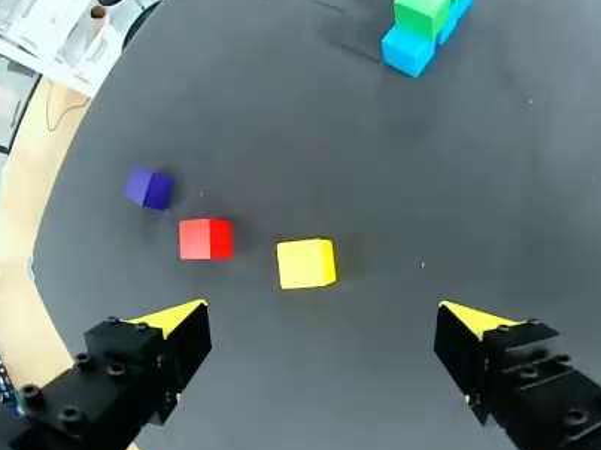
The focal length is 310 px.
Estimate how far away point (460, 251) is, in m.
0.196
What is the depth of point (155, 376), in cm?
6.4
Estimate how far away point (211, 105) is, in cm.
27.3
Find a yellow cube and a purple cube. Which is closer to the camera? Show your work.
Yellow cube: pixel (307, 262), depth ≈ 19.3 cm
Purple cube: pixel (146, 188), depth ≈ 24.2 cm
Compare the depths: 19.3 < 24.2
Closer: yellow cube
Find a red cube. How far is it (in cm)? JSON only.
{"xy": [208, 239], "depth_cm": 21.6}
